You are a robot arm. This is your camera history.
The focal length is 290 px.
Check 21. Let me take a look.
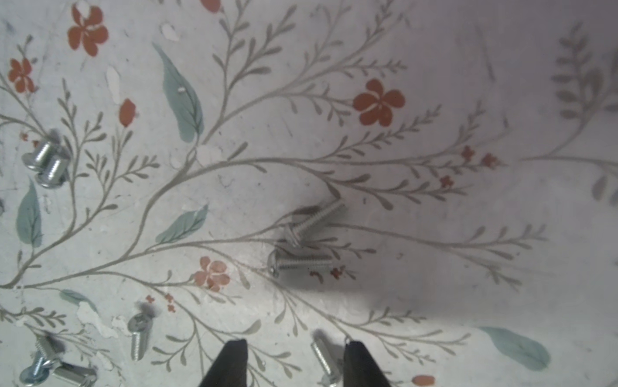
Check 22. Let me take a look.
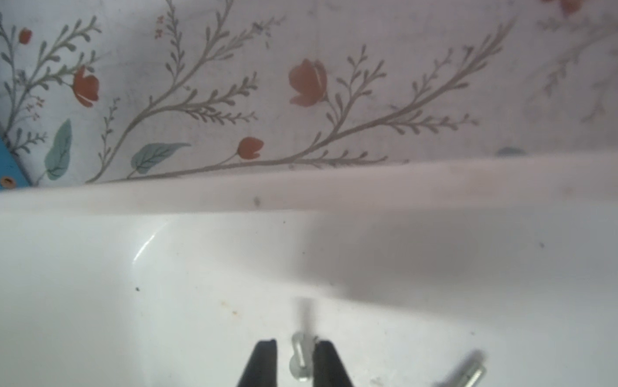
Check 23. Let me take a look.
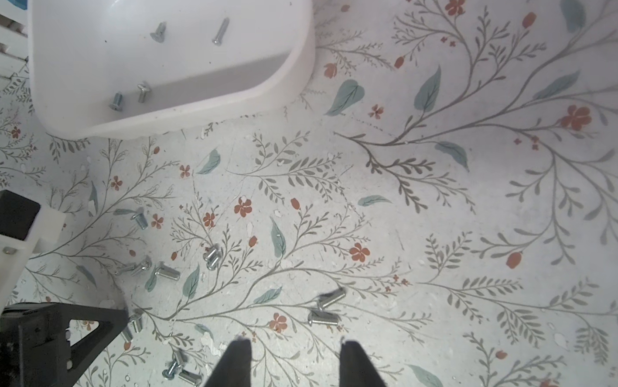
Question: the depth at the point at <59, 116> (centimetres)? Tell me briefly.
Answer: It's roughly 24.3 cm from the lens.

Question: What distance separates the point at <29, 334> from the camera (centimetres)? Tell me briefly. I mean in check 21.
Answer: Approximately 14.8 cm.

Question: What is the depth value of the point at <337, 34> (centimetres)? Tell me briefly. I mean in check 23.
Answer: Approximately 24.0 cm.

